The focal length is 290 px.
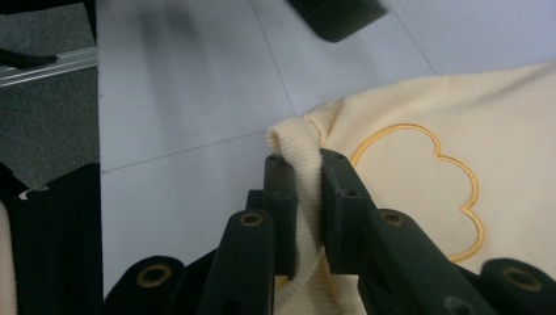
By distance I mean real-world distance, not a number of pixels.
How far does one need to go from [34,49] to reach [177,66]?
4.039ft

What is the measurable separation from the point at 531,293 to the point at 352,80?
142 millimetres

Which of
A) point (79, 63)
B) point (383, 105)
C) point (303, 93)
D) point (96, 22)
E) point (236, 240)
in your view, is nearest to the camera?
point (236, 240)

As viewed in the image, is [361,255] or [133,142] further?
[133,142]

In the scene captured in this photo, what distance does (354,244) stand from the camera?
0.247 ft

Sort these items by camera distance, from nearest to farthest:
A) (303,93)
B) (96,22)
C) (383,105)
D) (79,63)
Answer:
1. (383,105)
2. (303,93)
3. (96,22)
4. (79,63)

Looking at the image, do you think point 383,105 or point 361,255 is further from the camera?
point 383,105

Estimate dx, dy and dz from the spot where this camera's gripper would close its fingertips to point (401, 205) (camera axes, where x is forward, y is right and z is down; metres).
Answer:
(0.007, 0.044, 0.014)

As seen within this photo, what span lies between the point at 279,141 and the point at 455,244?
9.9 centimetres

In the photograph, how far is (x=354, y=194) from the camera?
0.251ft

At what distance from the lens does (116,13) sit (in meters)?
0.195

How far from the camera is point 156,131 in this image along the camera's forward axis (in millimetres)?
158

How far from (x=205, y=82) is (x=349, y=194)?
127 mm

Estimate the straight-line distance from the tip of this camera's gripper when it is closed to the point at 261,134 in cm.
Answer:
5.2

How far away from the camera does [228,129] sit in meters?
0.158

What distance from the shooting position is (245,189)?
0.144 meters

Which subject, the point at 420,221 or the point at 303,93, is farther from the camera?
the point at 303,93

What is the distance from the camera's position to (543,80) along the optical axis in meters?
0.171

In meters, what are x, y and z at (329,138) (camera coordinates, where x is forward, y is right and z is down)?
(0.132, 0.024, -0.009)

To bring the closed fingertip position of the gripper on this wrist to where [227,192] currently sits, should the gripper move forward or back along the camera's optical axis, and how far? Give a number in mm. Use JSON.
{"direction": "forward", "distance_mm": 31}

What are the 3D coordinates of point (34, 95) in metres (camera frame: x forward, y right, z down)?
(0.948, -0.814, -0.207)

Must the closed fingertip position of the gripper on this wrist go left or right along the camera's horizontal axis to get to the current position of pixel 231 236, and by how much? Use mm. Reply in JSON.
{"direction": "left", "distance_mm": 19}

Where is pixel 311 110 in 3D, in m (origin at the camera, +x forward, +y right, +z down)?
(0.161, 0.019, -0.026)

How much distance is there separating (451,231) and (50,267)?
24.8 cm

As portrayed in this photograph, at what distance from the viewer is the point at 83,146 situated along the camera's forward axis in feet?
2.882

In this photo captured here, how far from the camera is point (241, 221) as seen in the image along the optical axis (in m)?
0.070

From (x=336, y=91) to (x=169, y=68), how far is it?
0.338ft
